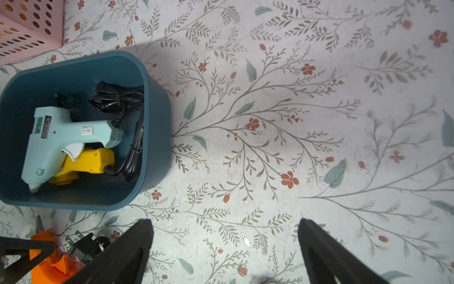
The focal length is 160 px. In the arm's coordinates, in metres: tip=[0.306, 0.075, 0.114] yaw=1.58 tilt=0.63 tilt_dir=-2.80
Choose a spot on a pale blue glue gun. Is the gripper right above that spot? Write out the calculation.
Pale blue glue gun: pixel (59, 137)
Spot straight below the gripper: (246, 193)
Offset right in the picture ~ -0.239 m
Offset up in the picture ~ 0.065 m
Picture right, in the arm's axes = (cos(yaw), sin(yaw)) = (cos(1.58), sin(1.58)) = (-0.009, 1.000)
Picture up, in the arm's axes = (-sin(yaw), cos(yaw)) = (-1.000, -0.009)
Move = offset right * picture right + offset up * picture up = -0.239 * (-0.009, 1.000) + 0.065 * (-1.000, -0.009) = (-0.063, -0.240) m
Target = tip + move = (0.306, 0.075) + (-0.063, -0.240) = (0.243, -0.165) m
Length of the move = sqrt((-0.063)**2 + (-0.240)**2) = 0.248 m
Lined up (within 0.02 m)? 0.248 >= 0.02, so no
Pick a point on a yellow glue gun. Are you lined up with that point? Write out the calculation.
Yellow glue gun: pixel (92, 161)
Spot straight below the gripper: (246, 193)
Offset right in the picture ~ -0.207 m
Offset up in the picture ~ 0.036 m
Picture right, in the arm's axes = (cos(yaw), sin(yaw)) = (cos(1.58), sin(1.58)) = (-0.009, 1.000)
Picture up, in the arm's axes = (-sin(yaw), cos(yaw)) = (-1.000, -0.009)
Move = offset right * picture right + offset up * picture up = -0.207 * (-0.009, 1.000) + 0.036 * (-1.000, -0.009) = (-0.034, -0.207) m
Target = tip + move = (0.306, 0.075) + (-0.034, -0.207) = (0.272, -0.132) m
Length of the move = sqrt((-0.034)**2 + (-0.207)**2) = 0.210 m
Lined up (within 0.02 m)? 0.210 >= 0.02, so no
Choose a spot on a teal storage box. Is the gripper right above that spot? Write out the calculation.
Teal storage box: pixel (51, 77)
Spot straight below the gripper: (246, 193)
Offset right in the picture ~ -0.268 m
Offset up in the picture ~ 0.145 m
Picture right, in the arm's axes = (cos(yaw), sin(yaw)) = (cos(1.58), sin(1.58)) = (-0.009, 1.000)
Picture up, in the arm's axes = (-sin(yaw), cos(yaw)) = (-1.000, -0.009)
Move = offset right * picture right + offset up * picture up = -0.268 * (-0.009, 1.000) + 0.145 * (-1.000, -0.009) = (-0.143, -0.269) m
Target = tip + move = (0.306, 0.075) + (-0.143, -0.269) = (0.163, -0.194) m
Length of the move = sqrt((-0.143)**2 + (-0.269)**2) = 0.305 m
Lined up (within 0.02 m)? 0.305 >= 0.02, so no
